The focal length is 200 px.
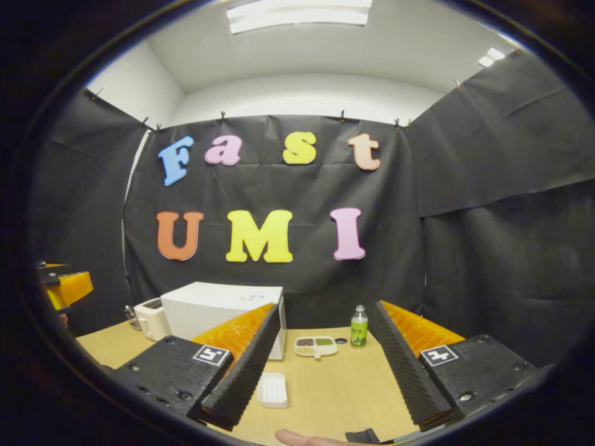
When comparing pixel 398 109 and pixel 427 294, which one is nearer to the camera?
pixel 427 294

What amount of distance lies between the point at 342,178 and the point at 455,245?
0.679 meters

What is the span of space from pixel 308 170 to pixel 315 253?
493 mm

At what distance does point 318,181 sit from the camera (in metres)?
1.022

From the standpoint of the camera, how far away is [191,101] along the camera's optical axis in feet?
4.837

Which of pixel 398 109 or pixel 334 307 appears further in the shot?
pixel 398 109

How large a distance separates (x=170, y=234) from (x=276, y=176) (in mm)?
717

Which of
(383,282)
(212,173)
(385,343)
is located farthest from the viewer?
(212,173)

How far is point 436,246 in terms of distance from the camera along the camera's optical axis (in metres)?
0.766

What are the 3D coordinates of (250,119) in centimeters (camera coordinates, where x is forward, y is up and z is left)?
(110.6, 76.1, 33.1)

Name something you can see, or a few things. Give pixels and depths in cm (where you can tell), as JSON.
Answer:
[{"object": "flat white ribbed tray", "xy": [273, 390]}, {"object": "microwave", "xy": [214, 306], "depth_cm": 53.7}]

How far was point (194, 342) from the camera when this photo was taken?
0.236ft

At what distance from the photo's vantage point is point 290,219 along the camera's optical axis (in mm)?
1001

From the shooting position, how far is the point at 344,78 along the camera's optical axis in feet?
4.965

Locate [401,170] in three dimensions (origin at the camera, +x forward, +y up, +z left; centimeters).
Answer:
(98.6, 34.9, -58.7)

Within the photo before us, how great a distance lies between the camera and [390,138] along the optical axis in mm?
1038

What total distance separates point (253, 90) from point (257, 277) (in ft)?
6.153

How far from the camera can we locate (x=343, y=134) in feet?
3.509
